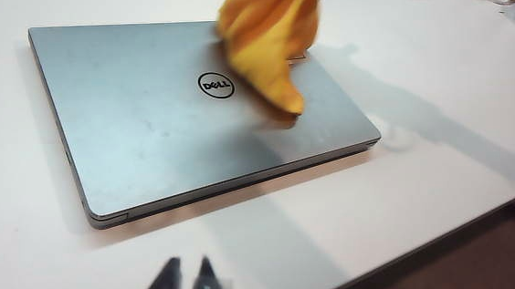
Q: If the silver-grey laptop slid sideways at a constant speed, which way, left or right, would get it out of the photo later?
Options: left | right
A: right
Q: If tape were laid horizontally from the left edge of the picture, which would it reach only using more tape, the silver-grey laptop or the orange-yellow rag?
Options: the silver-grey laptop | the orange-yellow rag
A: the orange-yellow rag
Q: Which is nearer to bumping into the bottom border of the picture: the dark oval logo or the orange-yellow rag?
Options: the orange-yellow rag | the dark oval logo
A: the dark oval logo
Q: If a scanner read this picture from top to bottom, which of the orange-yellow rag or the dark oval logo would get scanned first?
Options: the dark oval logo | the orange-yellow rag
A: the orange-yellow rag
